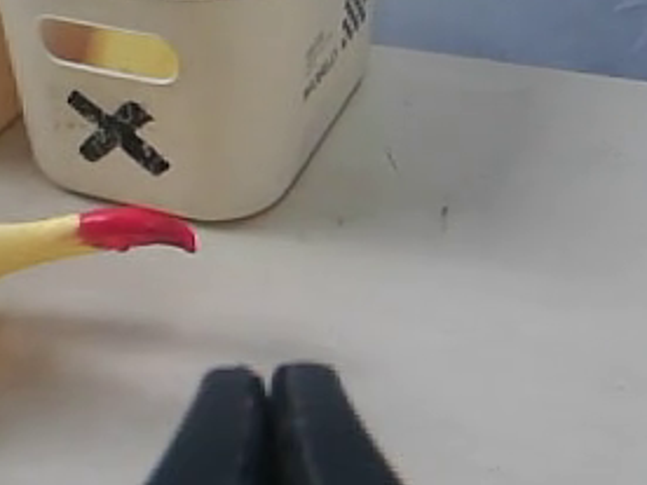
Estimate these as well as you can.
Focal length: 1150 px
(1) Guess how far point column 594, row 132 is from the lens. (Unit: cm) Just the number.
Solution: 71.4
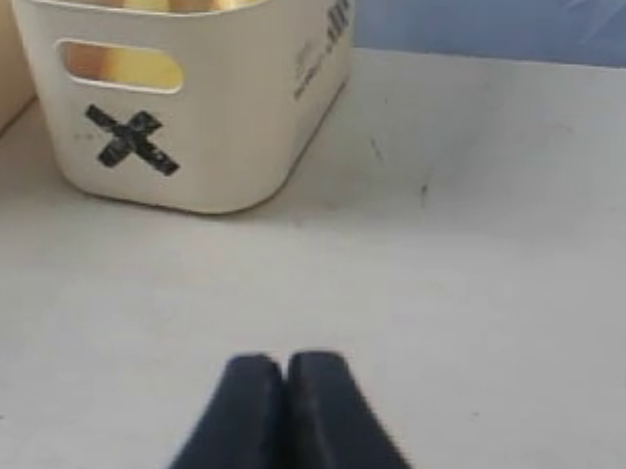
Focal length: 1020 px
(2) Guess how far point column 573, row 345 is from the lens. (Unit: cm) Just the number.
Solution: 53.6
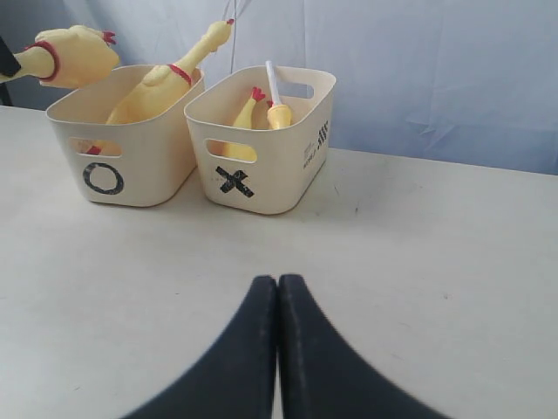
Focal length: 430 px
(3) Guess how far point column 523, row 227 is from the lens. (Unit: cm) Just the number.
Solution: 59.1
